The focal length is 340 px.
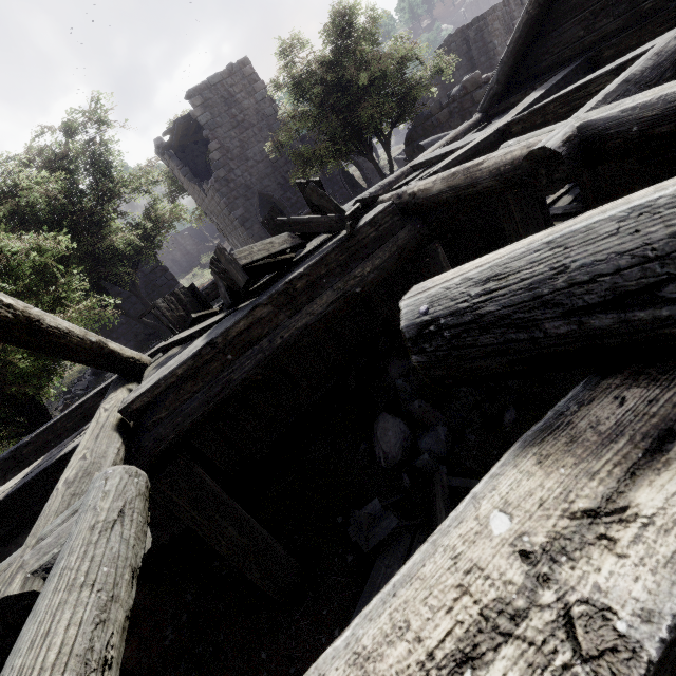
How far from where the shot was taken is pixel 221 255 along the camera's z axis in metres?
4.09

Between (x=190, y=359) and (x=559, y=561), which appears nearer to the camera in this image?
(x=559, y=561)

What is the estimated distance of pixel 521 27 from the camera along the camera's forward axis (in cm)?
617

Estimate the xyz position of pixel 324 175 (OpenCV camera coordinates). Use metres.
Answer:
(-0.88, -10.76, 22.44)

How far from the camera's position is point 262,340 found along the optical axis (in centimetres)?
425

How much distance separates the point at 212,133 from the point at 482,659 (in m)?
22.1

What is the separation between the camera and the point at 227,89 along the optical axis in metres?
18.2

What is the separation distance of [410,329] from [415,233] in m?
4.12

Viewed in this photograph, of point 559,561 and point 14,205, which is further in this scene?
point 14,205

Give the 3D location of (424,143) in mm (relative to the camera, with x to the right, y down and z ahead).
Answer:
(2497, -5653, 9805)

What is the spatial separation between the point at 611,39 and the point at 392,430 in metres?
7.47

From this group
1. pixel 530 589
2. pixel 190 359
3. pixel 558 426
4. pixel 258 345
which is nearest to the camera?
pixel 530 589

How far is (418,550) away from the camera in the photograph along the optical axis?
808 mm

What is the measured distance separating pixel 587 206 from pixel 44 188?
13645mm

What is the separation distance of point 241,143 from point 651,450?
72.4ft

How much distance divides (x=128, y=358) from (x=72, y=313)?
8.60ft

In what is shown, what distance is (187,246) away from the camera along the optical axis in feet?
164

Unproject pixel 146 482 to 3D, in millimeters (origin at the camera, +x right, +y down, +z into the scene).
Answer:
(-1425, 1071, 2512)

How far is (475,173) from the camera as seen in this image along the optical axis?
11.9 feet

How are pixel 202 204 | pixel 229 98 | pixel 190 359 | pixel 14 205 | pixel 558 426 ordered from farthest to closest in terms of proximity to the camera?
1. pixel 202 204
2. pixel 229 98
3. pixel 14 205
4. pixel 190 359
5. pixel 558 426

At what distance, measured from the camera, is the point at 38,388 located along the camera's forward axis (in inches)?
276

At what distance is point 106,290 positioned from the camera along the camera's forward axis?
497 inches

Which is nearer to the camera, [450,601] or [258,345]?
[450,601]
